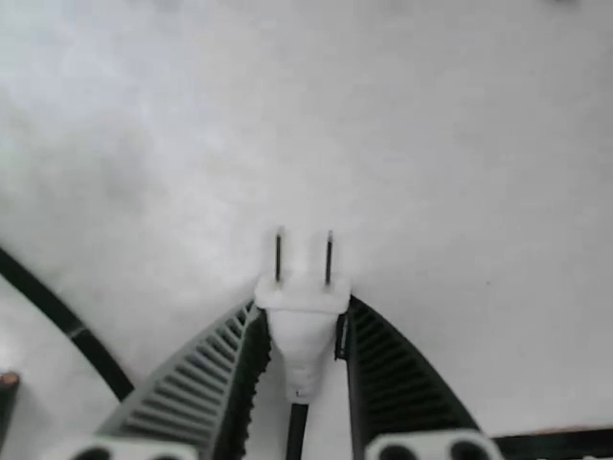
**Identify whichever of the spot at pixel (12, 329) and the spot at pixel (254, 364) lies farther from the camera.**
My answer is the spot at pixel (12, 329).

**Give me the depth of the spot at pixel (111, 276). Report lengths in centimetres. A rough figure will do.**
Around 13 centimetres.

**Quick one: the spot at pixel (431, 344) nearer the lens than the spot at pixel (542, 166)? Yes or no?**
no

**distance camera the spot at pixel (230, 300)
Report lengths in centimetres. A rough figure will do.**
13 centimetres or so.

**What's the camera's distance to the spot at pixel (339, 179), in centimetres? A rough figure will do.**
I'd say 11 centimetres.

